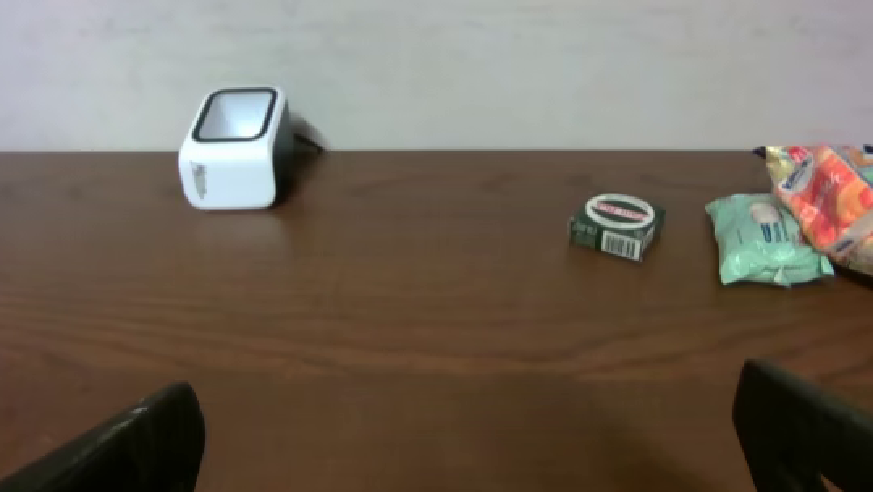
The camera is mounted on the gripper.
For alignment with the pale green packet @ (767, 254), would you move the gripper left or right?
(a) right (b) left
a
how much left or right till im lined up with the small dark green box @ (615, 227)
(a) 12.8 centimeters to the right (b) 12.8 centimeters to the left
a
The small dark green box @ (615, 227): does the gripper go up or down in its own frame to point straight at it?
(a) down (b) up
a
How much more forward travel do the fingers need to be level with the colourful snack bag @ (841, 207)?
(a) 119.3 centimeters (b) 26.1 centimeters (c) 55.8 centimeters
b
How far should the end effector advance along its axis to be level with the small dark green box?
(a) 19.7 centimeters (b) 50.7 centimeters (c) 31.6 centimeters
c
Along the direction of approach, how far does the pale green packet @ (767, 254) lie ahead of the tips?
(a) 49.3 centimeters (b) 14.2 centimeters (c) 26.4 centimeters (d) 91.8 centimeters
c
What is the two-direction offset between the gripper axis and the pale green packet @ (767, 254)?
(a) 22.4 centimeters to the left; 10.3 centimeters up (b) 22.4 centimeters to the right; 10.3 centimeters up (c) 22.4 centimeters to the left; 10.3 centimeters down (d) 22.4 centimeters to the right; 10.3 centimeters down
d
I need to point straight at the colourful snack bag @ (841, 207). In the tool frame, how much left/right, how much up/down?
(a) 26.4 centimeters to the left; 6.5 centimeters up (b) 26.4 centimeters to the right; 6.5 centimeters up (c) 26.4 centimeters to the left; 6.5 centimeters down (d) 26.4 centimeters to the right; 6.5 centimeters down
d
